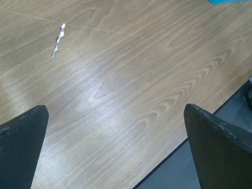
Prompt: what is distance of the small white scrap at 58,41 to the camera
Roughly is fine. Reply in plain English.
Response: The depth is 0.29 metres.

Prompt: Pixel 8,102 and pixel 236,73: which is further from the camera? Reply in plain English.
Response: Pixel 236,73, it's more distant.

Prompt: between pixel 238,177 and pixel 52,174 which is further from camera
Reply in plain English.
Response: pixel 52,174

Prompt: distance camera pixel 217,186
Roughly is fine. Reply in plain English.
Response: Roughly 0.11 metres from the viewpoint.

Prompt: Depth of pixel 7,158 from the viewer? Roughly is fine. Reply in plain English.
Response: Its depth is about 0.10 metres.

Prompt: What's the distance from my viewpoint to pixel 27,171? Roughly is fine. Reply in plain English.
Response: Its depth is about 0.12 metres.

